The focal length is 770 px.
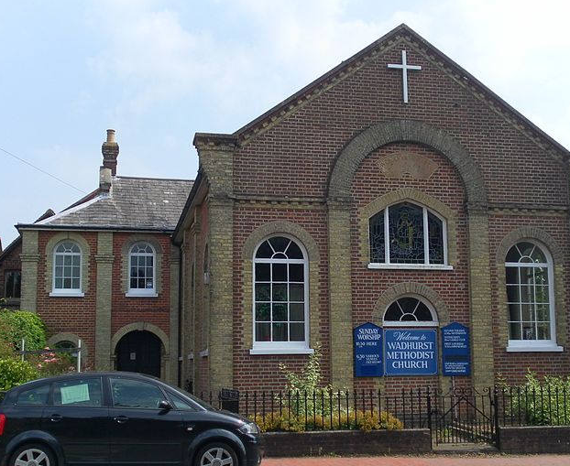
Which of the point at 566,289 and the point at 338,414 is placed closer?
the point at 338,414

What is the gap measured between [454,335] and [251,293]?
182 inches

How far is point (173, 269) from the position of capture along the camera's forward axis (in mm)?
26781

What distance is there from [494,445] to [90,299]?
15905mm

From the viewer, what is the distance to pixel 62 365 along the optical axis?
2274cm

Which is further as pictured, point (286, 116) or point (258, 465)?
point (286, 116)

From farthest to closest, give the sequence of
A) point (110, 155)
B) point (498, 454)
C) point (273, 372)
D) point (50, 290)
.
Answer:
point (110, 155), point (50, 290), point (273, 372), point (498, 454)

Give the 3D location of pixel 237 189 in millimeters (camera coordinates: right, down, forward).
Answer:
(-1031, -941, 16905)

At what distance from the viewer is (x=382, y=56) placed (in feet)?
59.3

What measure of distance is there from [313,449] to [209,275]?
5.16 m

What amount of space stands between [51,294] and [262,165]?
11902 mm

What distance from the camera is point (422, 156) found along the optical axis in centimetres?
1788

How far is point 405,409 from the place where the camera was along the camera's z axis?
16.6m

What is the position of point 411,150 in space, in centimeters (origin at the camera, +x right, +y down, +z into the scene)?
(292, -191, 1787)

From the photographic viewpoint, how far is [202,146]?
16.7 meters

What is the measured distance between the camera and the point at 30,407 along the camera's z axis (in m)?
10.3

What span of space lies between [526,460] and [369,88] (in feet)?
29.5

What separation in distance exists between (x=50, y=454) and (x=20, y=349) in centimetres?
1280

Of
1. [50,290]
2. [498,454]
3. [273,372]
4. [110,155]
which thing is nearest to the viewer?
[498,454]

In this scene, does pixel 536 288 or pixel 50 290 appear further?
pixel 50 290

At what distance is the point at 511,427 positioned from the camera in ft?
45.5

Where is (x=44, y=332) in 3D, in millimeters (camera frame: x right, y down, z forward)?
(-7851, 3261, 25284)

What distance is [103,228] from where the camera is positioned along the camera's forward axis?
2641 centimetres
